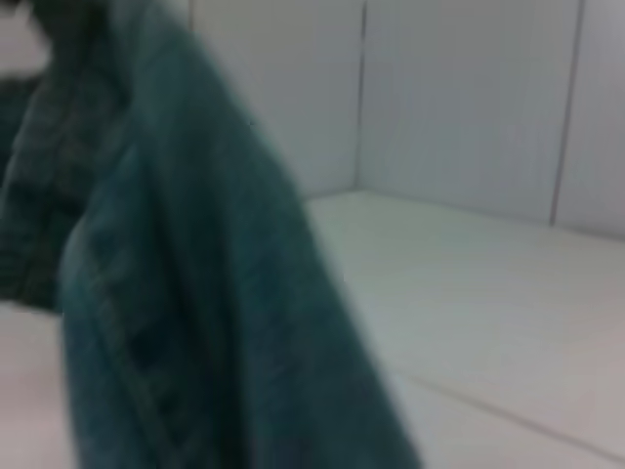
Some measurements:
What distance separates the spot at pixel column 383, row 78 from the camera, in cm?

97.0cm.

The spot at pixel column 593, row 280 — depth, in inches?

26.1in.

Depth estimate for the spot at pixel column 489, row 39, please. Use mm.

861mm.

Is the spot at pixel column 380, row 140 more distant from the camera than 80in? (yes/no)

No.

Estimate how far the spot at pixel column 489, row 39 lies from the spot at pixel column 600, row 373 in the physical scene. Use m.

0.577m.

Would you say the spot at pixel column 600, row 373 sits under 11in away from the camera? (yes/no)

No.

